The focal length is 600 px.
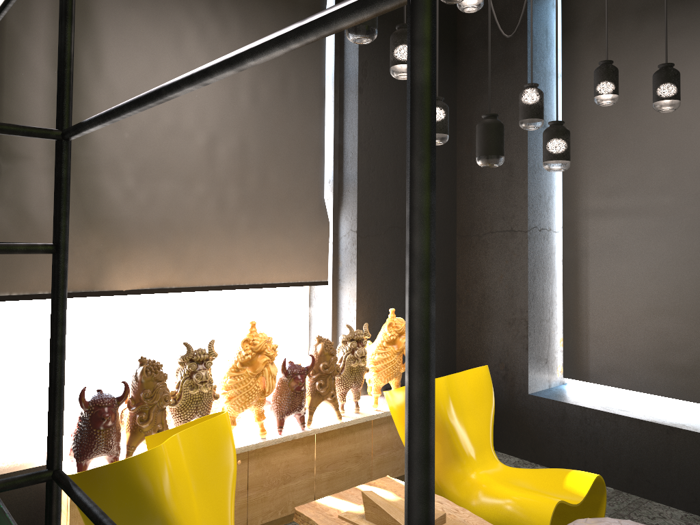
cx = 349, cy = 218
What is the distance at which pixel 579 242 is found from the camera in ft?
15.3

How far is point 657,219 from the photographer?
13.9 ft

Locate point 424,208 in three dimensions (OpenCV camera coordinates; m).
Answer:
(0.03, 0.00, 0.23)

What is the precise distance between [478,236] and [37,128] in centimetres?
450

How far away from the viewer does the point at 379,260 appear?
176 inches

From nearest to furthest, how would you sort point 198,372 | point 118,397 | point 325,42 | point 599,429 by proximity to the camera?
point 118,397
point 198,372
point 599,429
point 325,42

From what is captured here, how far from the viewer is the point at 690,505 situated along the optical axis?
11.9 feet

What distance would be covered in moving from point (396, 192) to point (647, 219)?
180cm

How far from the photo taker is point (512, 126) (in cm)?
467

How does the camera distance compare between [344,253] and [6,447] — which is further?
[344,253]

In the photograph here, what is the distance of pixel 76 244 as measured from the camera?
10.8ft

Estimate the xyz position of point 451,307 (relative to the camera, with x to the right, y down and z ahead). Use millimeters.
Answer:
(837, 731, 4987)

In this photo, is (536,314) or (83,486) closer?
(83,486)

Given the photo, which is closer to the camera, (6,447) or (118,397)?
(118,397)

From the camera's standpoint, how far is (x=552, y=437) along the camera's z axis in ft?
14.2

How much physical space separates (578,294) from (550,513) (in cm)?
224

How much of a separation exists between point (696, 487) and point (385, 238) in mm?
2485

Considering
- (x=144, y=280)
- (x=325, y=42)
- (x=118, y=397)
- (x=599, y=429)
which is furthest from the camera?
(x=325, y=42)

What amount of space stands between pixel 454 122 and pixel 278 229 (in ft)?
6.15

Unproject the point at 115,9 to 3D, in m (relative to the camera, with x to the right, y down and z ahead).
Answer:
(-1.33, -1.19, 3.44)

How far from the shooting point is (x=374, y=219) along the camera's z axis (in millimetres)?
4441

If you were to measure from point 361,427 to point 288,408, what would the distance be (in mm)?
636

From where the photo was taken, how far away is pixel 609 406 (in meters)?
4.17
